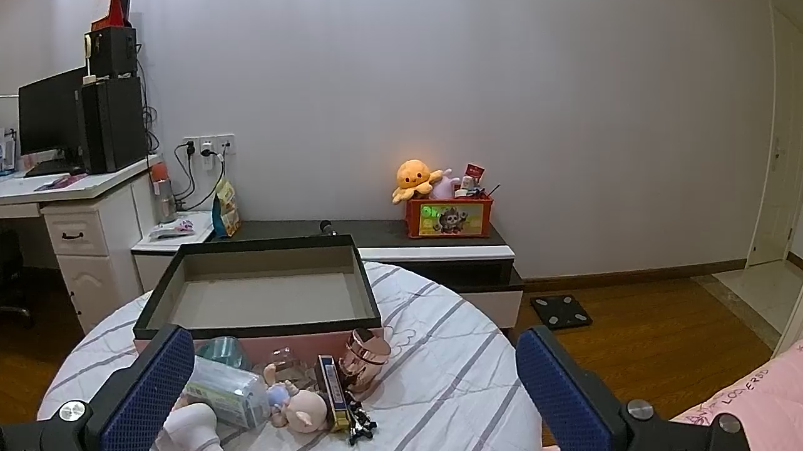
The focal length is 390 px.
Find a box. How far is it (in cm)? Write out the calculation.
Location: (462, 216)
Endpoints: (405, 217), (489, 216)
Size in pixels = √((489 − 405)² + (217 − 216)²) = 84 px
Physical size ≈ 33.3 cm
Depth = focal length × physical size / size in pixels = 390 × 33.3 / 84 = 154.6 cm
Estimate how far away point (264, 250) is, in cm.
59.7
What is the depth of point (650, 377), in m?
1.11
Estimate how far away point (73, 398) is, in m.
0.32
